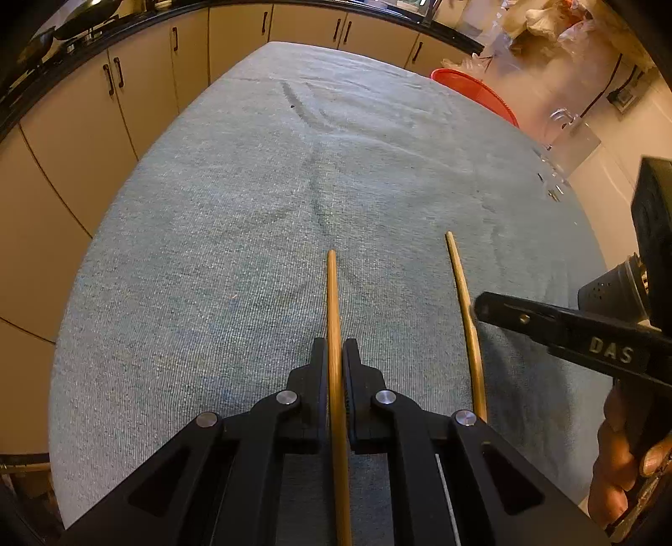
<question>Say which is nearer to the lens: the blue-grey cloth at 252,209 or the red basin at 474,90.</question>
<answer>the blue-grey cloth</answer>
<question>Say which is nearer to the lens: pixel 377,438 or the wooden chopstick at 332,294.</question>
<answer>pixel 377,438</answer>
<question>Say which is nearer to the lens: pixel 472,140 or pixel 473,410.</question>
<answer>pixel 473,410</answer>
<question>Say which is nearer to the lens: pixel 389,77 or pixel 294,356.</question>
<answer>pixel 294,356</answer>
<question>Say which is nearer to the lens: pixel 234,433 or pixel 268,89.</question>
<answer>pixel 234,433</answer>
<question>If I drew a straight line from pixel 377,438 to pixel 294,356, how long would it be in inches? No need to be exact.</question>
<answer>roughly 3 inches</answer>
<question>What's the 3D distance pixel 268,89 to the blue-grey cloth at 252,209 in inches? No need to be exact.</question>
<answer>roughly 7 inches</answer>
